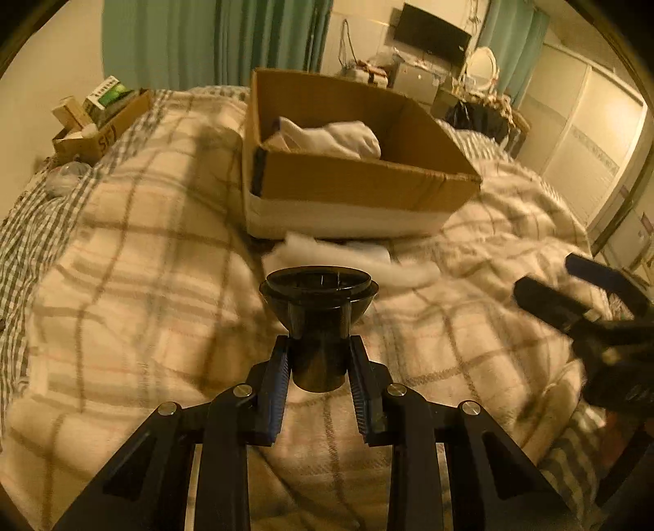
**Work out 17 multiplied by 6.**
102

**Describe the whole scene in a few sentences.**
A black gripper holds a dark, funnel-shaped plastic piece above a bed with a rumpled plaid cover. A large open cardboard box with white material inside sits on the bed, and a smaller box of items is off to the left. Behind the bed are teal curtains, a wall-mounted screen, a round mirror and pale sliding doors.

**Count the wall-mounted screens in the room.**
One screen.

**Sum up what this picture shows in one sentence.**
A black gripper grasps a dark funnel-like part over a plaid-covered bed with cardboard boxes on it in a bedroom.

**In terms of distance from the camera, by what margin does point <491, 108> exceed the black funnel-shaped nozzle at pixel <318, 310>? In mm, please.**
894 mm, approximately.

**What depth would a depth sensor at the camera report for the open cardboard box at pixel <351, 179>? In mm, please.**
It's roughly 165 mm from the lens.

